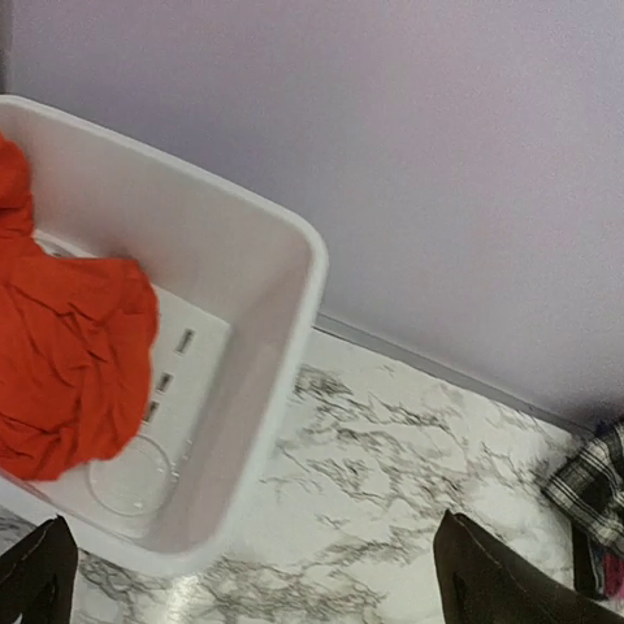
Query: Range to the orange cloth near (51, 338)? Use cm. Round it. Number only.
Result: 34
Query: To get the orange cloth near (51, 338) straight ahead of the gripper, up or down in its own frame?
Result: down
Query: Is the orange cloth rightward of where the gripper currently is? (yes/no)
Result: no
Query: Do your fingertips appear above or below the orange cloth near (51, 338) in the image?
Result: below
